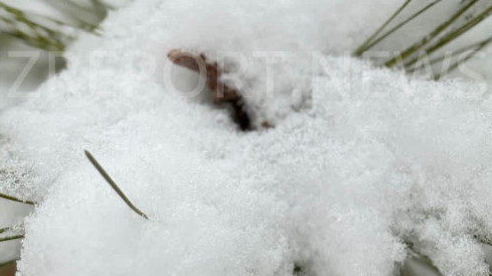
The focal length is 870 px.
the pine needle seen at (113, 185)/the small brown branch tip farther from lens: The small brown branch tip.
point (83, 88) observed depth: 258 mm.
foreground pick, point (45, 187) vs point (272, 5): Point (45, 187).
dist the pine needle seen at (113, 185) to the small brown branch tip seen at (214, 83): 75 mm.
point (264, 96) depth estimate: 266 mm.
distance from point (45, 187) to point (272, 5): 89 mm.
